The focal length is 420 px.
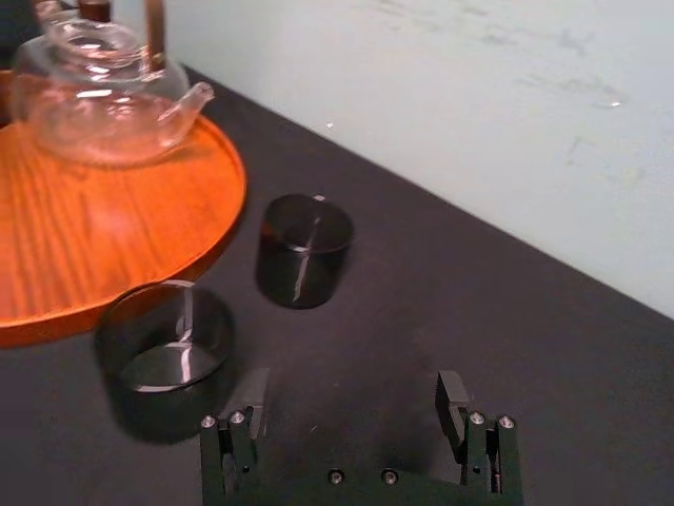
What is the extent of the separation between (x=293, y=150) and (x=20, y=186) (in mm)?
259

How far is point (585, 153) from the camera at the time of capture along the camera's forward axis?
1.304 ft

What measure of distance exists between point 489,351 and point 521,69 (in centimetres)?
26.6

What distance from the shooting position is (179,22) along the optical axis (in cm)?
55.2

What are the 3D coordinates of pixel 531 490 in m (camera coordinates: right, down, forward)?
(0.115, 0.138, 0.245)

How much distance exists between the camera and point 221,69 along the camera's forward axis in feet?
1.82

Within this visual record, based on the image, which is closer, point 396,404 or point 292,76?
point 396,404

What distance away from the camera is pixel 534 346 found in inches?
13.22

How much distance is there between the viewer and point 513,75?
39.4 centimetres

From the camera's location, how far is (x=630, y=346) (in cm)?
36.7

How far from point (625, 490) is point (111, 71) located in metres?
0.47

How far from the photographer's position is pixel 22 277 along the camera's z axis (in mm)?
264

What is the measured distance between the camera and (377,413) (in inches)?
10.20

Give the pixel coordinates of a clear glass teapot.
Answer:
(96, 95)

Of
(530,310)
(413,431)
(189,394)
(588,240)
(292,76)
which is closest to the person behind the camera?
(189,394)

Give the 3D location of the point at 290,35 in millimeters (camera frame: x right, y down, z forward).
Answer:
(-58, -262, 482)

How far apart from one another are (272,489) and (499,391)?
22.1cm

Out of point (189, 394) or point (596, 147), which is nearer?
point (189, 394)

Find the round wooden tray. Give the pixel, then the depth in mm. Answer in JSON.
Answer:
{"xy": [106, 242], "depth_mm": 303}
